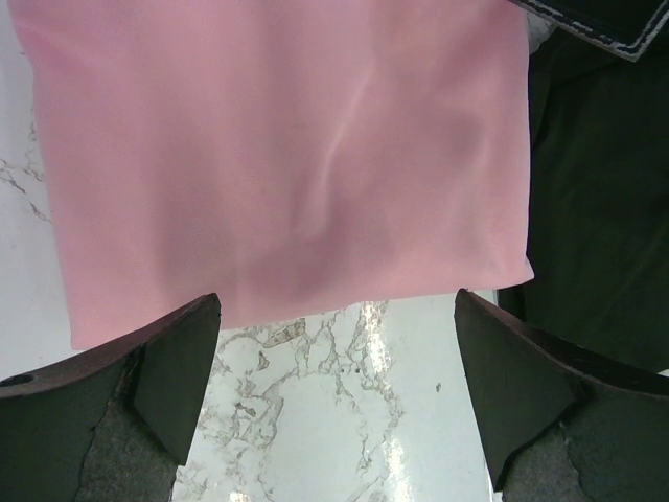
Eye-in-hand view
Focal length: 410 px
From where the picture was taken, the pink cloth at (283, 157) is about 7.8 inches away.
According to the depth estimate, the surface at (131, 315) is 7.9 inches from the camera.
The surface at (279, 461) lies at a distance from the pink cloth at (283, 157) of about 7.0 inches.
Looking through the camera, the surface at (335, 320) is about 9.3 inches away.
